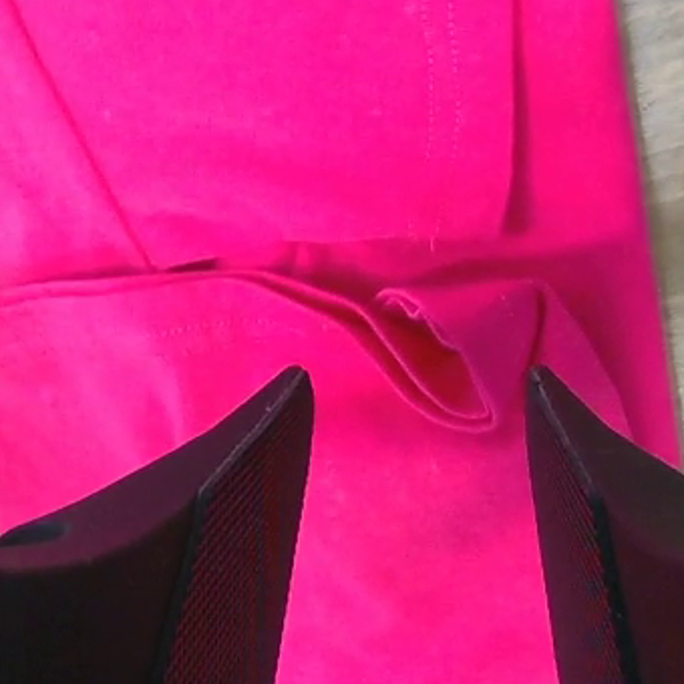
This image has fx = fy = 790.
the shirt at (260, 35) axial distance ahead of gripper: 0.105 m
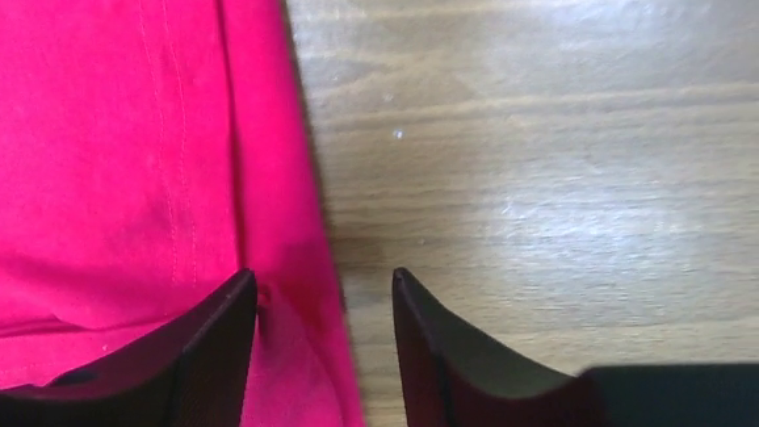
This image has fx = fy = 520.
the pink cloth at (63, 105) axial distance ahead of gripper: 0.047 m
